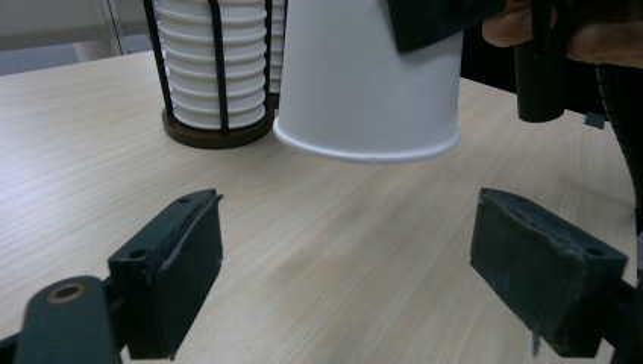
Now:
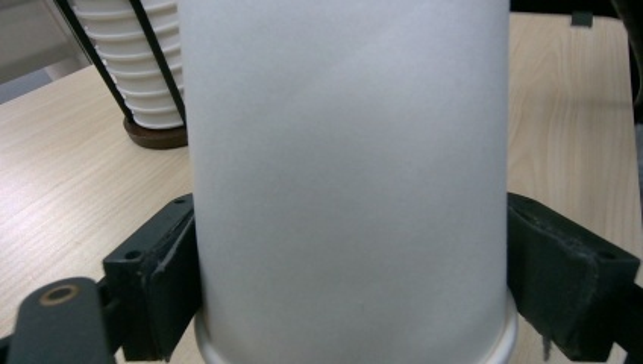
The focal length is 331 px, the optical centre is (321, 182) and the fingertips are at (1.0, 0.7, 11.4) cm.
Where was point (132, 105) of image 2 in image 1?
[176, 99]
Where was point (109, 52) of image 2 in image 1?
[173, 48]
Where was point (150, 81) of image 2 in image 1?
[203, 82]
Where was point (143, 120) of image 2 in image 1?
[182, 116]
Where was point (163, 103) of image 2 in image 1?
[207, 105]
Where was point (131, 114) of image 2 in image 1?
[171, 107]
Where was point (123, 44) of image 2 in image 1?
[189, 45]
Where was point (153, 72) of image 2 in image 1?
[209, 75]
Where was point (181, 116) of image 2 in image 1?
[221, 120]
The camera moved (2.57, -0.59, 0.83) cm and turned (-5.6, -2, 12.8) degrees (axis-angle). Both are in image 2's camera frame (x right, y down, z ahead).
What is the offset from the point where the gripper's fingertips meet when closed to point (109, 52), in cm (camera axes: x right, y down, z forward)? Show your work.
In image 1: (173, 48)
Lens distortion: small
Without the rotation = (173, 48) rotated by (5.6, 2, -12.8) degrees = (151, 48)
Disparity in x = 151 - 109 = 42 px
Pixels from centre = 151 - 321 = -170 px
Depth = (focal length * move right - pixels from centre * move ahead) / disparity = (331 * 2.57 - (-170) * 0.83) / 42 = (850.67 - (-141.1)) / 42 = 991.77 / 42 = 23.6 cm
Right of the camera ≈ -15.3 cm
Down from the camera ≈ -9.4 cm
From the fingertips = (right, down, depth) - fingertips = (-15.3, -9.4, 23.6) - (1.0, 0.7, 11.4) = (-16.3, -10.1, 12.2) cm
Is that point where the fingertips would close? no
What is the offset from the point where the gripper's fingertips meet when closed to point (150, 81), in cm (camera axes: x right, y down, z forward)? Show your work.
In image 1: (203, 82)
Lens distortion: small
Without the rotation = (203, 82) rotated by (5.6, 2, -12.8) degrees = (189, 76)
Disparity in x = 189 - 150 = 39 px
Pixels from centre = 189 - 321 = -132 px
Depth = (focal length * move right - pixels from centre * move ahead) / disparity = (331 * 2.57 - (-132) * 0.83) / 39 = (850.67 - (-109.56)) / 39 = 960.23 / 39 = 24.6 cm
Right of the camera = (x - centre x) * depth / focal length = (150 - 321) * 24.6 / 331 = -12.7 cm
Down from the camera = (y - centre y) * depth / focal length = (81 - 182) * 24.6 / 331 = -7.5 cm
From the fingertips = (right, down, depth) - fingertips = (-12.7, -7.5, 24.6) - (1.0, 0.7, 11.4) = (-13.7, -8.2, 13.2) cm
Is that point where the fingertips would close? no
